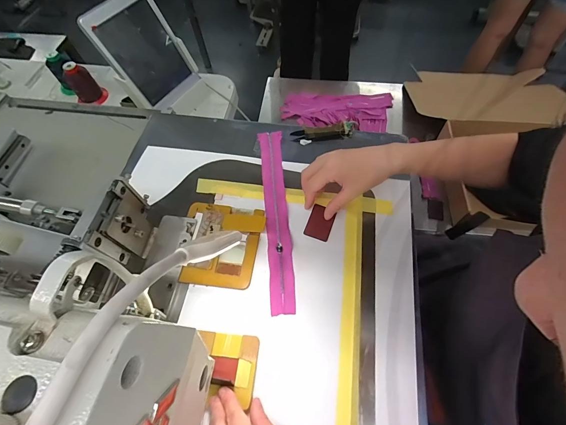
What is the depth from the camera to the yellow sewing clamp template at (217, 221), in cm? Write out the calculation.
Edge pixels: (228, 206), (217, 287)
Physical span across the view: about 11.3 cm
Span in the image = sqrt((228 - 217)^2 + (287 - 206)^2) = 82 px
Focal length: about 310 px
Depth = focal length * physical span / span in the image = 310 * 11.3 / 82 = 42.7 cm
